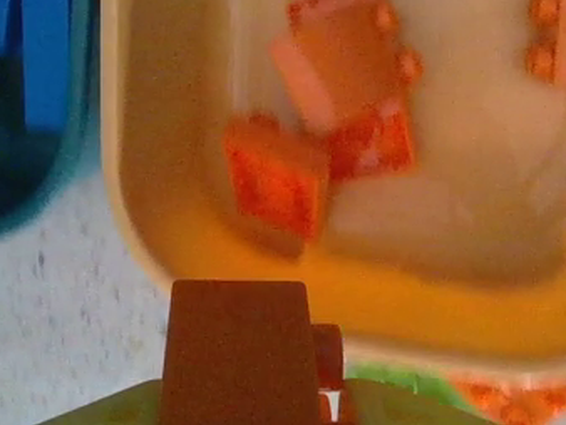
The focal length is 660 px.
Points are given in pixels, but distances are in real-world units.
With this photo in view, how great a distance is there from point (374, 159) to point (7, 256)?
0.172m

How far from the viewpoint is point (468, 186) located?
8.92 inches

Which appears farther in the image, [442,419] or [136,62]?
[136,62]

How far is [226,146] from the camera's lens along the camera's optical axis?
0.207m

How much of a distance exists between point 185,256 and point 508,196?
110mm

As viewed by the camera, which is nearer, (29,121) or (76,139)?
(76,139)

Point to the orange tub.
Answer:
(469, 342)

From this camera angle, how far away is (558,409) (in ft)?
0.729

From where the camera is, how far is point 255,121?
215 millimetres

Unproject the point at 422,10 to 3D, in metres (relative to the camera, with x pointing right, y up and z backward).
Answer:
(0.046, 0.067, -0.216)

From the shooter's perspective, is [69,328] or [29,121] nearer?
[29,121]

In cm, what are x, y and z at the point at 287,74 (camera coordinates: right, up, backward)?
(0.1, 4.0, -18.9)

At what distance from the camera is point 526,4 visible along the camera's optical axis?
0.208 m

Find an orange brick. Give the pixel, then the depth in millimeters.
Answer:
(235, 342), 88 millimeters

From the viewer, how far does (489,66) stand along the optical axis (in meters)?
0.215

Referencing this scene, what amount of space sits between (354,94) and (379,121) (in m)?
0.023

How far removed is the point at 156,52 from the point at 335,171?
7.1 cm

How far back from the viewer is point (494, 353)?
184 millimetres

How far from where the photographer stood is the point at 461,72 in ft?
0.714
